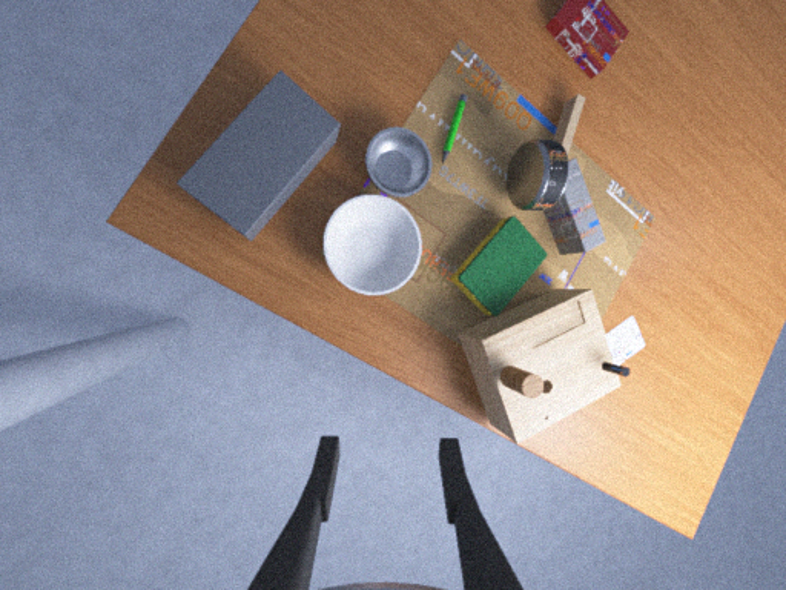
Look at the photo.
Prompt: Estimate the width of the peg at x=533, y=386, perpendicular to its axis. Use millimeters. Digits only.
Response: 27

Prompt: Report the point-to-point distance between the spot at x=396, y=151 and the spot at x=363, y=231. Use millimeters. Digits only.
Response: 110

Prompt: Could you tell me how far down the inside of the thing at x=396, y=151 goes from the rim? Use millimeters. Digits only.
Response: 27

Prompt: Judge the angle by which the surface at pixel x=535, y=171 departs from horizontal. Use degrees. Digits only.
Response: 90

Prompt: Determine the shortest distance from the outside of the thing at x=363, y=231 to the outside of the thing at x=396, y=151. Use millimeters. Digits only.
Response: 6

